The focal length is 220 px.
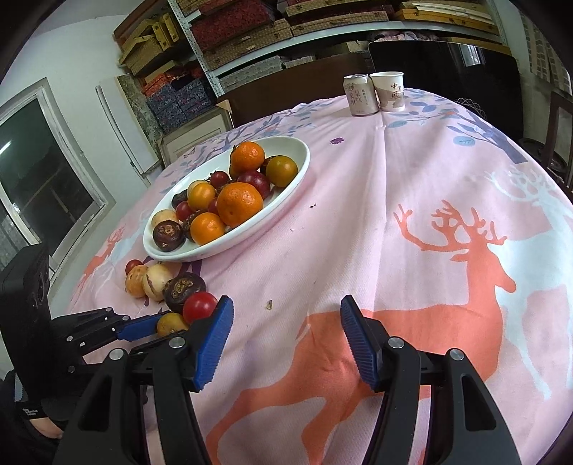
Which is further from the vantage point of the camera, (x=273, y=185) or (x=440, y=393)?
(x=273, y=185)

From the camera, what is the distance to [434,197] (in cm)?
16.9

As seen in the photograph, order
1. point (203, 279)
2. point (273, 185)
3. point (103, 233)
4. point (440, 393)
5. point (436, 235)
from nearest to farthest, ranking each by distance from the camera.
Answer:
point (440, 393)
point (436, 235)
point (203, 279)
point (273, 185)
point (103, 233)

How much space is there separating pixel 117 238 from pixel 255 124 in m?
0.496

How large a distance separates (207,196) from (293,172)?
0.114 metres

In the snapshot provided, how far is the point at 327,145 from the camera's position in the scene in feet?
1.073

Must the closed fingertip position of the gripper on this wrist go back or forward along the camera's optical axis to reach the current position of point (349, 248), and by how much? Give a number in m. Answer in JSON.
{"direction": "forward", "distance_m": 0.036}

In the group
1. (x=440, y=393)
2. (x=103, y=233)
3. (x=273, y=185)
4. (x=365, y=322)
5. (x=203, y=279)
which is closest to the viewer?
(x=440, y=393)

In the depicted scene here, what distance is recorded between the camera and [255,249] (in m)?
0.207

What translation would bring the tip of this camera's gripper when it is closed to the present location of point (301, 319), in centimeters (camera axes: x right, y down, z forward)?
(0.7, 1.3, 1.0)

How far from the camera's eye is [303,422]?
0.294 feet

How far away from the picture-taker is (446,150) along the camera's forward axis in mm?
198

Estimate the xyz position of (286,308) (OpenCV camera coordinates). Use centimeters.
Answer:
(-0.1, 4.6, 15.3)

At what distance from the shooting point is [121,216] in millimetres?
1137

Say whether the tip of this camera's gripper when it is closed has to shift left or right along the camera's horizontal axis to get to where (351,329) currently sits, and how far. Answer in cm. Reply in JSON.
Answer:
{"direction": "right", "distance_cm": 3.0}

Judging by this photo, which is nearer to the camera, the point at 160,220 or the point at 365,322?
the point at 365,322

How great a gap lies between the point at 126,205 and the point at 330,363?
5.138 ft

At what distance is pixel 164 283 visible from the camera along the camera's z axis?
201 millimetres

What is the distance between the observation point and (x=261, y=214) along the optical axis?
0.189 m

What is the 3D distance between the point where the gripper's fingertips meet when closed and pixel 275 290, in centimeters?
4.3

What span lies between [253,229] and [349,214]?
8.9 centimetres

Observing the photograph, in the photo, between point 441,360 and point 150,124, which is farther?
point 150,124

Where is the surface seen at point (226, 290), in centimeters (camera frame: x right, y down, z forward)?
(-5.4, 4.1, 18.5)

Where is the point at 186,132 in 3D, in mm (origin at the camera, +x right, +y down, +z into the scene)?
(-680, -746, 1228)

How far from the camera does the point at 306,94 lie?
1.005 m

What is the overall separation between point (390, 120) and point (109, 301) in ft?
1.837

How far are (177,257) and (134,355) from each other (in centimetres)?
13.6
